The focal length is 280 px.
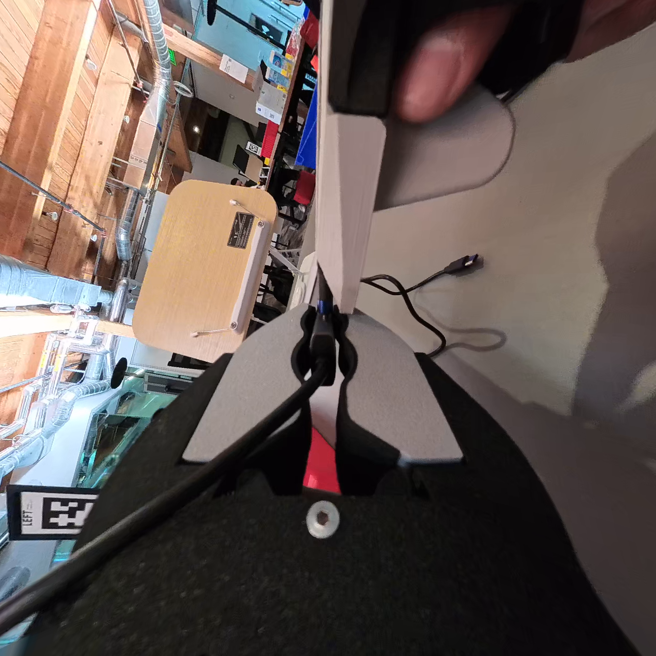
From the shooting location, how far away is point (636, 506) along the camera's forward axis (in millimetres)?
99

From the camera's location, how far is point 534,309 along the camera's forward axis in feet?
0.487

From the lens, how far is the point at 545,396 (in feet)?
0.439

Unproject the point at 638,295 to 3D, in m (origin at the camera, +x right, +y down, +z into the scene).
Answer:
(0.127, -0.013, 0.112)

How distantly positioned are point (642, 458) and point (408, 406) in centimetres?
9.9

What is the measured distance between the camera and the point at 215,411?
0.073 m

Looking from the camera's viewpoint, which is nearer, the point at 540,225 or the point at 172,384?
the point at 540,225

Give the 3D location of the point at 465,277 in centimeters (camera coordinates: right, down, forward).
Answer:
(9.9, -3.7, 19.9)

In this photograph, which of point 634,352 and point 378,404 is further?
point 634,352

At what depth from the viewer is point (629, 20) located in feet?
0.257

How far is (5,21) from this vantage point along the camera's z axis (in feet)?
8.885

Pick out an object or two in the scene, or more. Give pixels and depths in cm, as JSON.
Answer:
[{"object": "wooden board", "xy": [202, 266], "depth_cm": 53.0}, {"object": "loose plug", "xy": [465, 263], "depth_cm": 19.3}, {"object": "hub", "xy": [322, 336], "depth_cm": 9.8}]

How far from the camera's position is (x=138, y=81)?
174.86 inches

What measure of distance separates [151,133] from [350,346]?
21.236 feet

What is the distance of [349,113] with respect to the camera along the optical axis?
6.7 centimetres

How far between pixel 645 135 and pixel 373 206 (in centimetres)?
14.3

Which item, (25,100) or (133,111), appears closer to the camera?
(25,100)

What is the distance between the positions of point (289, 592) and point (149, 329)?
1.964 ft
